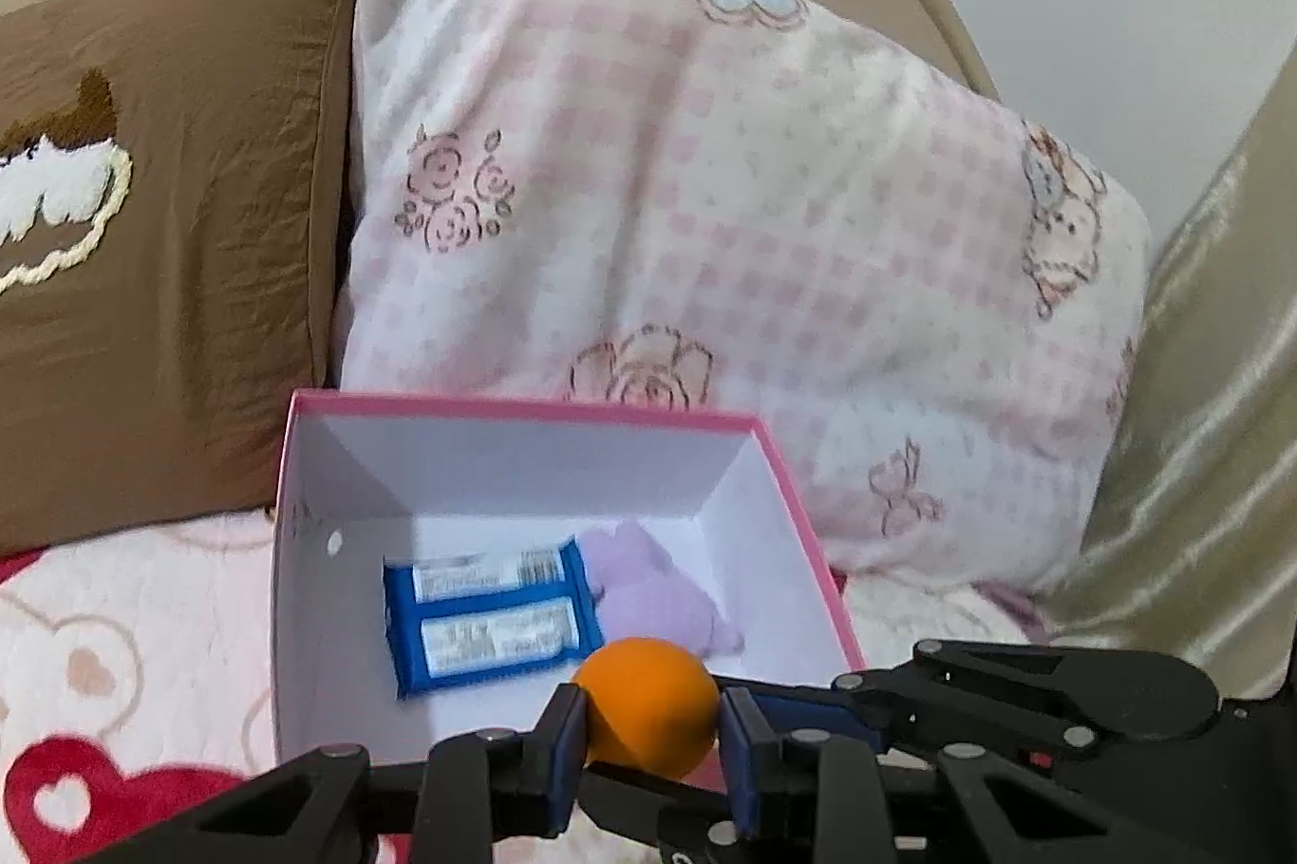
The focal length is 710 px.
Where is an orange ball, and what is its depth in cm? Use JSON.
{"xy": [647, 703], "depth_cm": 14.8}
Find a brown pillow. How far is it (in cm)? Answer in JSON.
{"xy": [102, 286], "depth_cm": 27.4}
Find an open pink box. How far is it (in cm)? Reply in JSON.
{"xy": [528, 407], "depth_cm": 38.2}
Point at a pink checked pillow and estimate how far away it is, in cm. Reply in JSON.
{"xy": [737, 219], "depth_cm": 38.7}
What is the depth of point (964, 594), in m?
0.561
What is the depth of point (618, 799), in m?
0.149
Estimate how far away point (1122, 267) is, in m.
0.450
